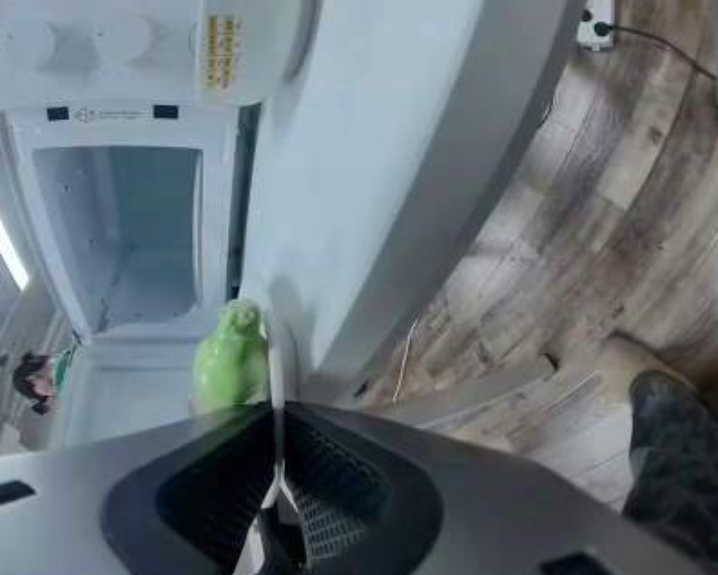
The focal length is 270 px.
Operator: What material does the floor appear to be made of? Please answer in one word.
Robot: Wood
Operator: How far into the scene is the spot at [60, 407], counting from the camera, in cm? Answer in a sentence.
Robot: I'd say 19.7 centimeters.
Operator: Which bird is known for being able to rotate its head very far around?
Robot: The owl
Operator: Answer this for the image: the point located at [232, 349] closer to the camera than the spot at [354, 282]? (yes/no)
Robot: No
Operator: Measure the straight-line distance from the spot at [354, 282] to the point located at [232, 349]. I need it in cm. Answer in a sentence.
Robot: The distance is about 6.0 centimeters.
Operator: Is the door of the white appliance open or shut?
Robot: The door of the white appliance is open.
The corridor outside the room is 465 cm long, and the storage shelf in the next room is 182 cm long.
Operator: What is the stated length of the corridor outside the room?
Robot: The corridor outside the room is stated to be 465 cm long.
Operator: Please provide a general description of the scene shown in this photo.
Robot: The photo shows a sideways view of a white box-shaped appliance with an empty compartment, beside a large white surface. A rounded green object is near the dark tips of a gripper in the foreground. A patterned floor is visible on the right, along with a cable and part of a person's leg and shoe.
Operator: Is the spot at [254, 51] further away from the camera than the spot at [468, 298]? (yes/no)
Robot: No
